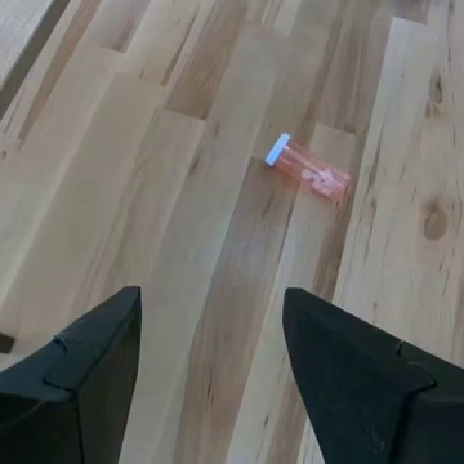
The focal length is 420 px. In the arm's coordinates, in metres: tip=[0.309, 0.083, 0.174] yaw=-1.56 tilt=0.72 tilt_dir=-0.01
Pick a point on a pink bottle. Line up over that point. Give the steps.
Pink bottle: pixel (291, 159)
Spot straight below the gripper: (193, 364)
Offset right in the image ≈ 0.077 m
Offset up in the image ≈ 0.153 m
Image right, in the arm's axes = (cos(yaw), sin(yaw)) = (cos(-1.56), sin(-1.56)) = (0.011, -1.000)
Image up, in the arm's axes = (-sin(yaw), cos(yaw)) = (1.000, 0.011)
Move = offset right × image right + offset up × image up = 0.077 × (0.011, -1.000) + 0.153 × (1.000, 0.011) = (0.154, -0.075) m
Target = tip + move = (0.309, 0.083) + (0.154, -0.075) = (0.463, 0.008) m
Distance to move = √(0.154² + (-0.075)²) = 0.171 m
Already lined up (within 0.02 m)? 0.171 ≥ 0.02, so no
